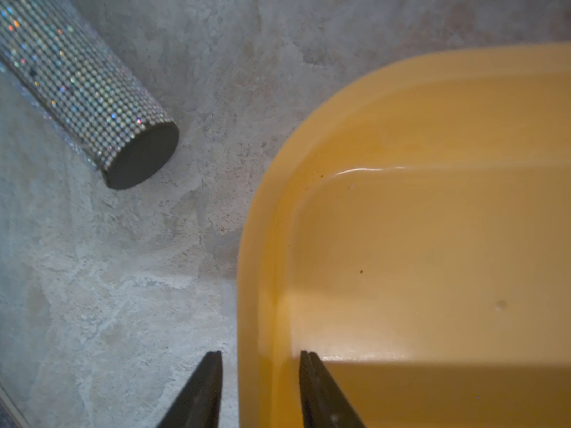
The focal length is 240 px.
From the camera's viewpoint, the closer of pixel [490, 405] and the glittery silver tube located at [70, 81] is the glittery silver tube located at [70, 81].
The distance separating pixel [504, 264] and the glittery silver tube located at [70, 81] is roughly 19.6cm.
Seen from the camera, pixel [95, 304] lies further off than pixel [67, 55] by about 4.3cm.
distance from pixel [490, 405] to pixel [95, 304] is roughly 21.6cm
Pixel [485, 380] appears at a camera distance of 12.9cm.
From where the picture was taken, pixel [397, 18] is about 11.2cm away.
